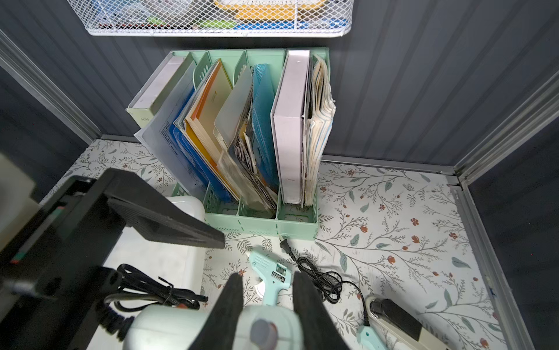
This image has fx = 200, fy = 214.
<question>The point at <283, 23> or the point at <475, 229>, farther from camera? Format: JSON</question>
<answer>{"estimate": "point at <475, 229>"}</answer>
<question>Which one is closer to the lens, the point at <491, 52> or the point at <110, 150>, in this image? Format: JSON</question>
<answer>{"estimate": "point at <491, 52>"}</answer>
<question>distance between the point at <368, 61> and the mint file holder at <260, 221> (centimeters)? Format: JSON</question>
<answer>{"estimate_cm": 36.3}</answer>
